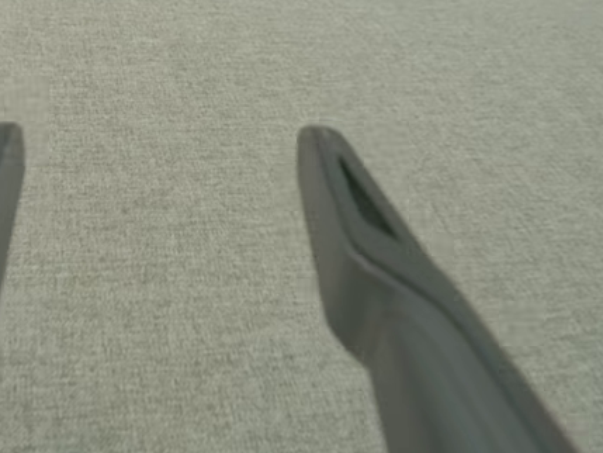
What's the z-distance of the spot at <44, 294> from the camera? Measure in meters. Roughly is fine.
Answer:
From where the picture was taken, the spot at <44, 294> is about 0.18 meters away.
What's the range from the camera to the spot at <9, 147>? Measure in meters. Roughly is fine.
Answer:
In camera coordinates, the spot at <9, 147> has a depth of 0.09 meters.
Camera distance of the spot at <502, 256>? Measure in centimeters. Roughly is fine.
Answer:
The spot at <502, 256> has a depth from the camera of 23 centimeters.
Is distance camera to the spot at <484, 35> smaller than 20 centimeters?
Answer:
No.
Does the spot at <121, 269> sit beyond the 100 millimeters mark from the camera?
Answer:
Yes.
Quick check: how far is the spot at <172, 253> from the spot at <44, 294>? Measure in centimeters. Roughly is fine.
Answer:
A string stretched from the spot at <172, 253> to the spot at <44, 294> would measure 4 centimeters.
